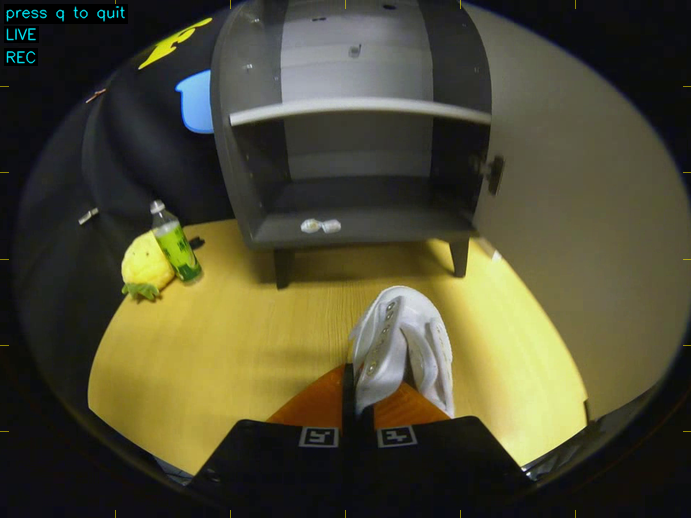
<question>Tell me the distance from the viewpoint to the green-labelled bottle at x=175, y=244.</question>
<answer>It's roughly 15.5 inches from the lens.</answer>
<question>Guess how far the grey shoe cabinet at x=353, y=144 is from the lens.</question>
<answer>19.8 inches, roughly.</answer>
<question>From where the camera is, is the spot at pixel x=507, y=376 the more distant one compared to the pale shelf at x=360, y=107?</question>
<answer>Yes.</answer>
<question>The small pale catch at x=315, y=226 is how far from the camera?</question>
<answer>Maybe 14.3 inches.</answer>
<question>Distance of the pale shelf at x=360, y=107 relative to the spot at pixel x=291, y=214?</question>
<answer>About 9.6 inches, straight-line.</answer>
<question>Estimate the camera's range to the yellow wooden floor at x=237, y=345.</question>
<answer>It's 12.8 inches away.</answer>
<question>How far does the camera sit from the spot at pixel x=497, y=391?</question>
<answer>Estimated at 8.9 inches.</answer>
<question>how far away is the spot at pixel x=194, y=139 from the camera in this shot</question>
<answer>About 19.2 inches.</answer>
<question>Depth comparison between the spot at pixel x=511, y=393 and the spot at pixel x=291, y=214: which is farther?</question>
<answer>The more distant is the spot at pixel x=291, y=214.</answer>
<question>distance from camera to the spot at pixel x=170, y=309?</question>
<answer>Estimated at 15.1 inches.</answer>
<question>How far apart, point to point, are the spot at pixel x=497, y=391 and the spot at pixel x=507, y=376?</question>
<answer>Best guess: 1.4 inches.</answer>
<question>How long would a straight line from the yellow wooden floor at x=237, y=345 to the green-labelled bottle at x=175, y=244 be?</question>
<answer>Looks like 10.6 inches.</answer>
